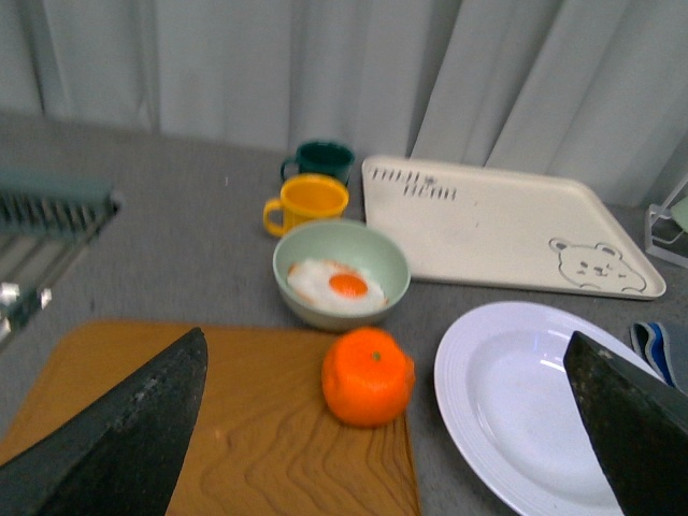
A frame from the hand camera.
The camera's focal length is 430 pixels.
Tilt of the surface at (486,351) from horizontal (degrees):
39
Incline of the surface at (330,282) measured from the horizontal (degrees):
5
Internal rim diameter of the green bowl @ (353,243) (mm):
120
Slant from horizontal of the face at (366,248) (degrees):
64
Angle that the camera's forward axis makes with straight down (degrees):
51
